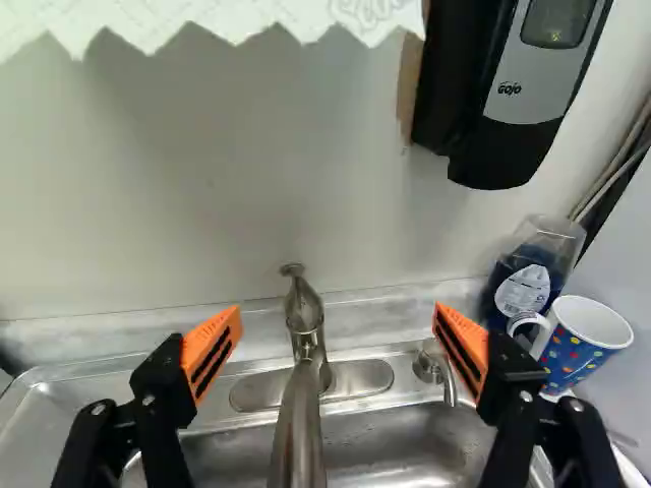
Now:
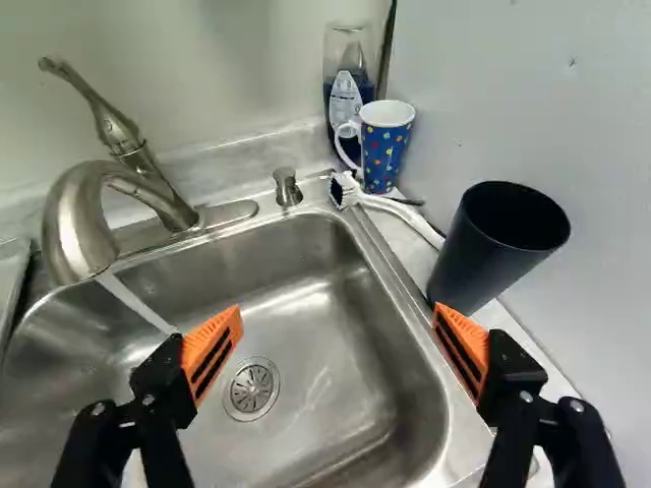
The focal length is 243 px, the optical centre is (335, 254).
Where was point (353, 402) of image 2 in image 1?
out of view
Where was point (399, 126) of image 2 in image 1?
[619, 349]
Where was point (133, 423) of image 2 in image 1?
on the gripper
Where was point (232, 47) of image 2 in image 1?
[416, 223]
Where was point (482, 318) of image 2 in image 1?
out of view
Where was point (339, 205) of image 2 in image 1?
hidden
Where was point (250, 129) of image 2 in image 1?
[399, 285]
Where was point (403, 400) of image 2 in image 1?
out of view
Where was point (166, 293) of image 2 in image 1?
[265, 456]
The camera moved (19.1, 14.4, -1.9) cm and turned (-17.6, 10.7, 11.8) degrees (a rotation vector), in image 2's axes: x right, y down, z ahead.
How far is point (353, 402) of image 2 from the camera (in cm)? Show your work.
Match in image 1: out of view, so can't triangulate
Estimated depth ~ 45.8 cm
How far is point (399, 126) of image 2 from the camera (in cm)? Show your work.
Match in image 1: (619, 349)
Lens distortion: too large to triangulate
Estimated depth ~ 36.5 cm
